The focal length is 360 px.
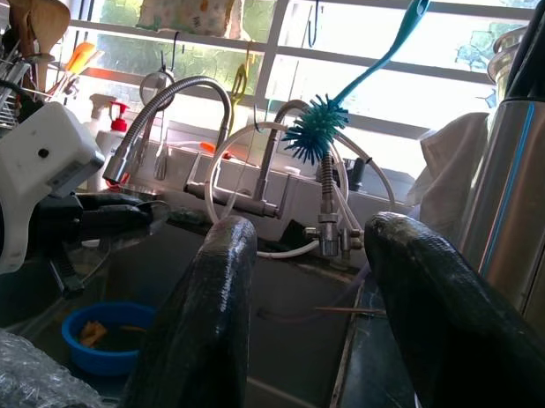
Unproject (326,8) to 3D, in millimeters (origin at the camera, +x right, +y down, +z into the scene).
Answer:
(103, -372, 648)

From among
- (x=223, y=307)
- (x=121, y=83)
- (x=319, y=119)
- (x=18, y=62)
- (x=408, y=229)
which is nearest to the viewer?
(x=223, y=307)

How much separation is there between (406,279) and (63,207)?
0.764ft

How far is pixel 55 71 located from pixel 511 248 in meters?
0.861

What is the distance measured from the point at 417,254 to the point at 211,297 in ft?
0.140

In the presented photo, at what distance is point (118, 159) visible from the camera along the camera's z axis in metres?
0.467

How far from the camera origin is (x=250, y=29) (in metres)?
0.691

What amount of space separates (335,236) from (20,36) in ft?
2.266

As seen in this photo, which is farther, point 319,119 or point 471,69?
point 471,69

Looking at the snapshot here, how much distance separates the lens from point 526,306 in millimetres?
257

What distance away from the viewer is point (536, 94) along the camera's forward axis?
0.914ft

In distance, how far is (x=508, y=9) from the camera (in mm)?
533

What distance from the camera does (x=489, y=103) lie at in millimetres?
546

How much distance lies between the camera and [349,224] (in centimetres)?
51.2

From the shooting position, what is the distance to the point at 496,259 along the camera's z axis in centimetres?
26.7

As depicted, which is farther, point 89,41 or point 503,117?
point 89,41

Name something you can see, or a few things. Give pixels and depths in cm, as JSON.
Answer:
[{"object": "small blue bowl", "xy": [105, 335], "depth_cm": 57.7}]

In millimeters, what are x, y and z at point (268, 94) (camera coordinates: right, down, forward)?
(-8, -214, 674)
